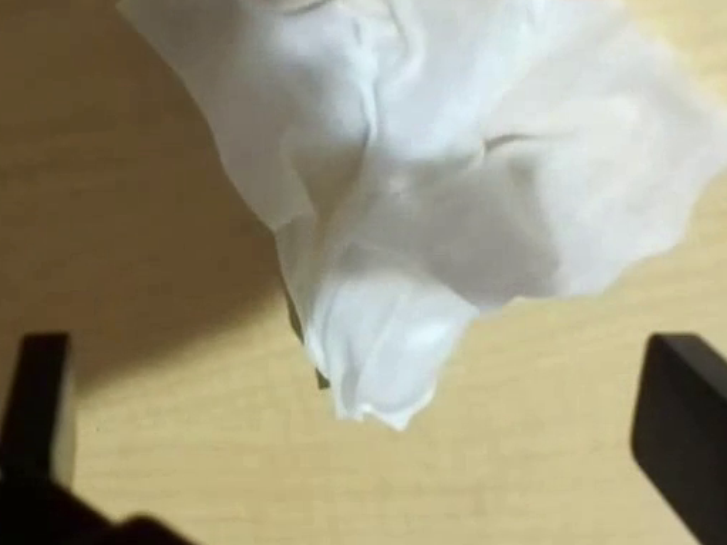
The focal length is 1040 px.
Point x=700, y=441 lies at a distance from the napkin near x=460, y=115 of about 5.5 inches.
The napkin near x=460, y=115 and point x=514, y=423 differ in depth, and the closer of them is the napkin near x=460, y=115.
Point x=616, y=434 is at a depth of 13.3 inches.
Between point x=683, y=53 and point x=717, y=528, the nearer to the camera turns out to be point x=717, y=528.
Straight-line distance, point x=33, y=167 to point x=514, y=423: 6.5 inches.
